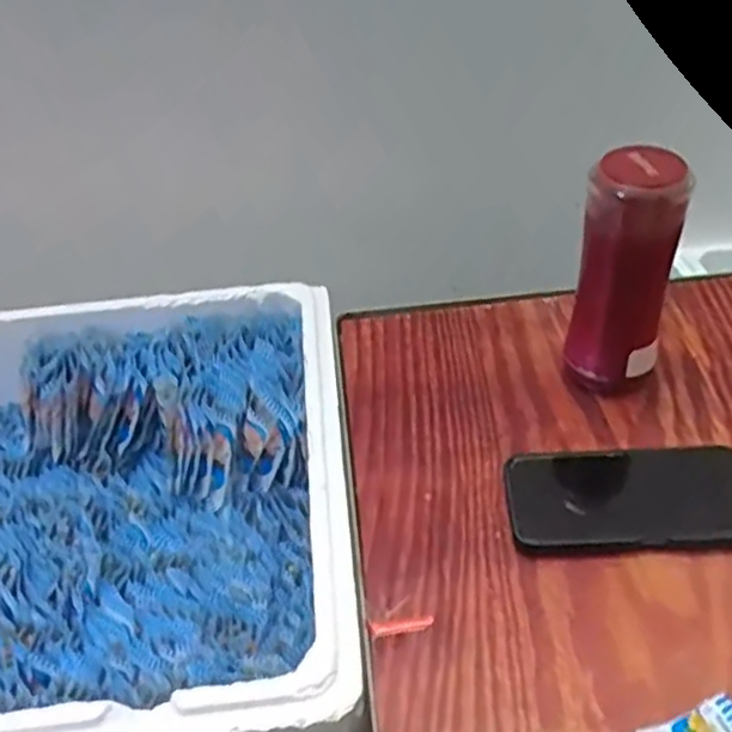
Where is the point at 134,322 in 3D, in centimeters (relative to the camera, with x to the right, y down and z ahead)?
(-22.1, -4.2, 73.2)

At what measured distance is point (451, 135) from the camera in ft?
2.699

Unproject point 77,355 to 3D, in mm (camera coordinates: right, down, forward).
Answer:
(-268, -9, 710)

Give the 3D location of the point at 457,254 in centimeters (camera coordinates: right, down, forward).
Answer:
(11.4, -13.9, 95.3)

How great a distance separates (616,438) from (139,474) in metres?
0.431

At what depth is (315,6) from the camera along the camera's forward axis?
574 millimetres

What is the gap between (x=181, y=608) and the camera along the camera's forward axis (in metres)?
0.614

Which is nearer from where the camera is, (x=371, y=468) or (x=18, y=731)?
(x=18, y=731)

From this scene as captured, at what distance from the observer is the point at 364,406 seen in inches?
24.96

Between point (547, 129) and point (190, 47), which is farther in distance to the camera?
point (547, 129)

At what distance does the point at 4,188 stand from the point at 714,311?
1.908ft

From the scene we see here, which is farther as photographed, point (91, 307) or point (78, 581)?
point (91, 307)

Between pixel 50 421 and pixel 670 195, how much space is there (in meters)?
0.560

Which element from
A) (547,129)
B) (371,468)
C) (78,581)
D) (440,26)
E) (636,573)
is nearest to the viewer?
(636,573)

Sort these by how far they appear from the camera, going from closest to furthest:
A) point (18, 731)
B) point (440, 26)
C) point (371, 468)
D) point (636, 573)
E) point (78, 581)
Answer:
point (18, 731) < point (636, 573) < point (371, 468) < point (78, 581) < point (440, 26)

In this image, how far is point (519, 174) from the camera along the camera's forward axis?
35.80 inches

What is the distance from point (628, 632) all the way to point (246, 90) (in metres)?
0.453

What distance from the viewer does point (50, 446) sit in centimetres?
73.0

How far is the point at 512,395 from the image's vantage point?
62.3 cm

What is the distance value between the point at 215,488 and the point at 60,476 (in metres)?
0.164

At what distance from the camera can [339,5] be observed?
0.603m

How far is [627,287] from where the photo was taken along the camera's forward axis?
561 millimetres

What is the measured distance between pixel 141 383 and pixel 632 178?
0.452 metres
